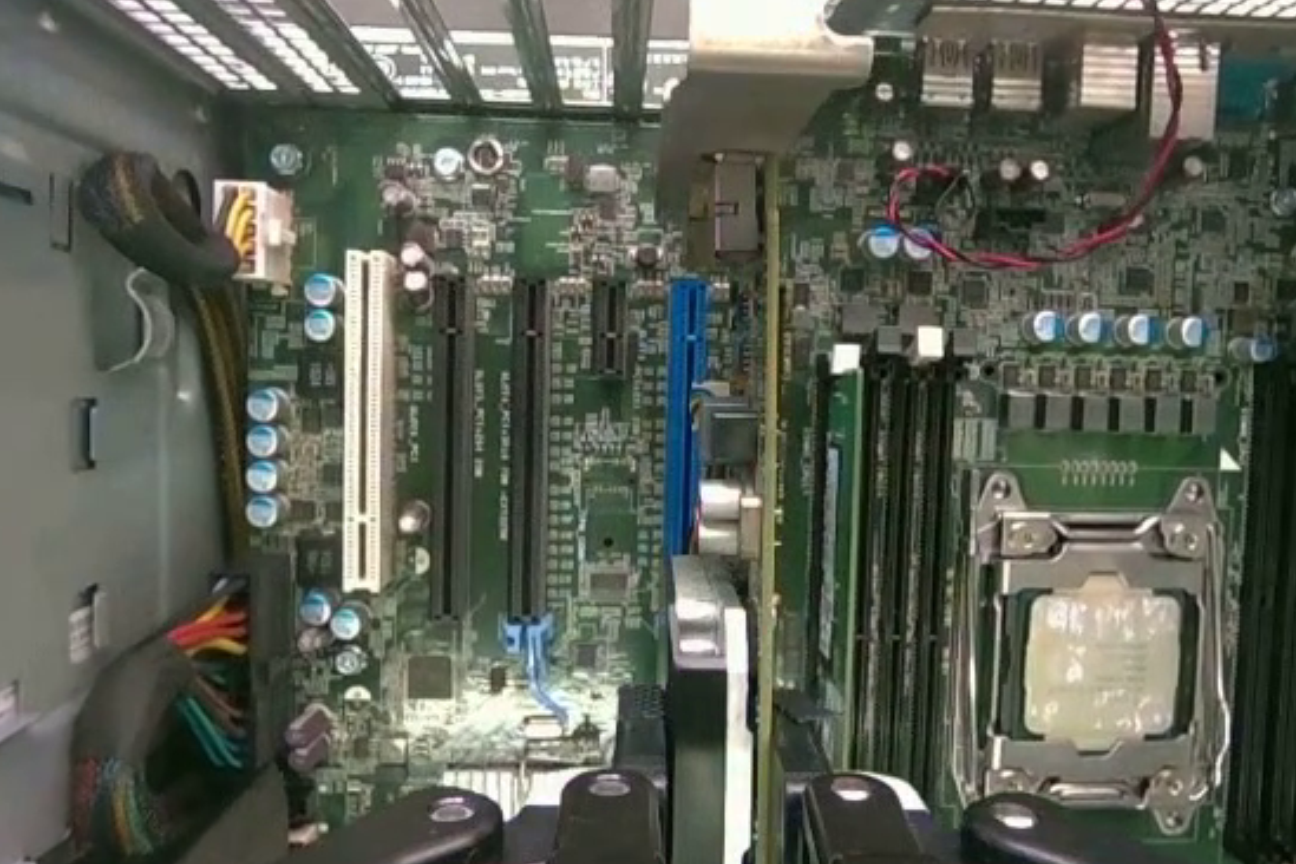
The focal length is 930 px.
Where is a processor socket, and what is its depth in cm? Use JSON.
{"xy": [1091, 664], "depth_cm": 25.3}
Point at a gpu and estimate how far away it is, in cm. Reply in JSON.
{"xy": [716, 673], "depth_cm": 12.6}
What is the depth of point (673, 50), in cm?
19.8
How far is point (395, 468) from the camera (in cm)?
24.5
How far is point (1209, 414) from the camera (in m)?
0.25
